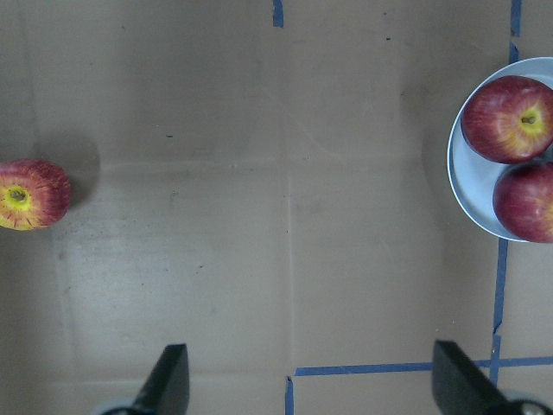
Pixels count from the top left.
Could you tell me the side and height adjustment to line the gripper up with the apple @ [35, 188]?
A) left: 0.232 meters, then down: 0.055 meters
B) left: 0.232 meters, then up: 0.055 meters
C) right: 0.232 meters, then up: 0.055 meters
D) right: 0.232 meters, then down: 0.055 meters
B
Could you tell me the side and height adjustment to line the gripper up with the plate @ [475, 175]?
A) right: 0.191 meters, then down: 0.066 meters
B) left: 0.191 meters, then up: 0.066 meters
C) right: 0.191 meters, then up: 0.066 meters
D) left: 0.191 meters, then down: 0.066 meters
C
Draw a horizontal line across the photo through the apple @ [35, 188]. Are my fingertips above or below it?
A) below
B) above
A
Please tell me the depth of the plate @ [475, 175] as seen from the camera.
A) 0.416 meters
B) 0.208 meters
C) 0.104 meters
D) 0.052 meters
A
